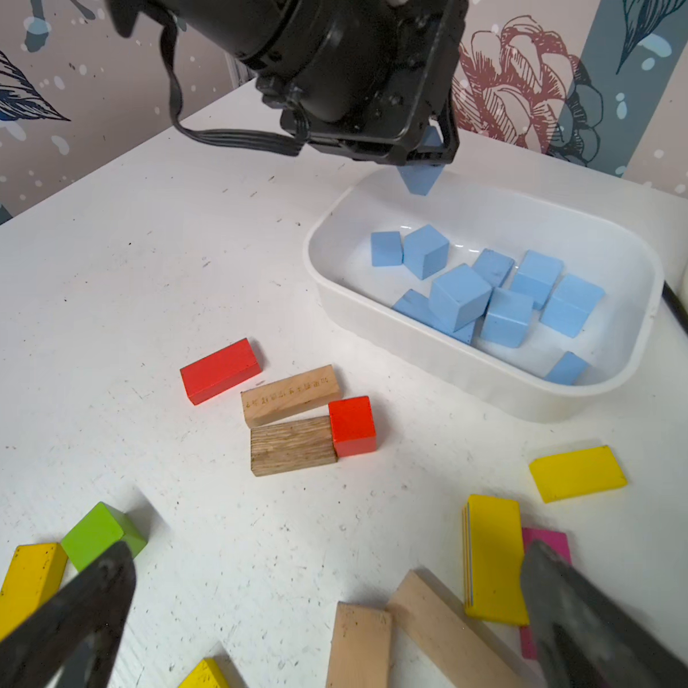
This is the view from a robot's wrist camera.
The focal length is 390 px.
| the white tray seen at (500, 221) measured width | 16.8 cm |
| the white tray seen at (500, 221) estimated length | 24.3 cm |
